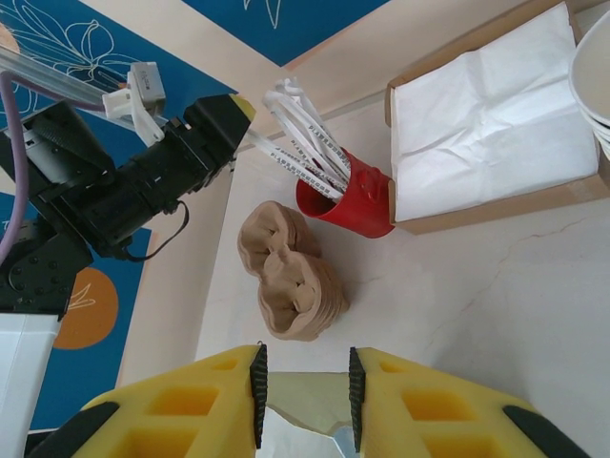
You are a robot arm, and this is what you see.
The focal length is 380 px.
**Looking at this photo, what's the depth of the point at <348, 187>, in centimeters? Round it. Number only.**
43

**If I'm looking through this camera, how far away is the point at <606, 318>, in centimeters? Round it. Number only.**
32

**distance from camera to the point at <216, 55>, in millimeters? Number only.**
595

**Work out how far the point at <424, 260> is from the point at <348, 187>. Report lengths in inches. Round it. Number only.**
5

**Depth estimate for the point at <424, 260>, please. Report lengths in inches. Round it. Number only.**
18

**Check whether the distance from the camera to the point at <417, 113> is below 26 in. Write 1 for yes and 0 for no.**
1

